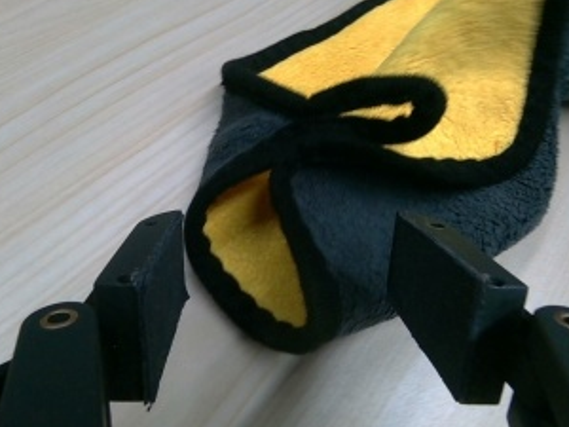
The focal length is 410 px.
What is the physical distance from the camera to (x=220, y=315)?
0.448 feet

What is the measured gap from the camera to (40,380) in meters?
0.05

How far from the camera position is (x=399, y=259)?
0.324 feet

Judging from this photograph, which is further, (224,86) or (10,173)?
(224,86)

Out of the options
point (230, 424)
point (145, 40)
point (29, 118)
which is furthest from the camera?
point (145, 40)

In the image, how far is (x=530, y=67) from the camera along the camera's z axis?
0.18 metres

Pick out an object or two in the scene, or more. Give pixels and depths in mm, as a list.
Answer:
- cloth [296,262]: 121 mm

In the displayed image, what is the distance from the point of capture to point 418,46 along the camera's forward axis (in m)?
0.19

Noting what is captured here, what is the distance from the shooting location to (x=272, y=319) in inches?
5.17

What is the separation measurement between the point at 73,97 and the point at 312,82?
0.11 m

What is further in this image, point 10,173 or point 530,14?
point 530,14

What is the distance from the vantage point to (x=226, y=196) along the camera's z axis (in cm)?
14.4

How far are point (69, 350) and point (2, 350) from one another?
3.51 inches

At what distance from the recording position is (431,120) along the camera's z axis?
0.495ft

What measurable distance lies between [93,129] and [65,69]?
4.3cm

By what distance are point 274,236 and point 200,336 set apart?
0.134 ft

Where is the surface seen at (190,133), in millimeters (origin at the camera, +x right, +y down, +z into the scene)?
(-41, -35, 176)

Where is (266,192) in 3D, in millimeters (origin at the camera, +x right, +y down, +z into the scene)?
(-7, -7, 146)
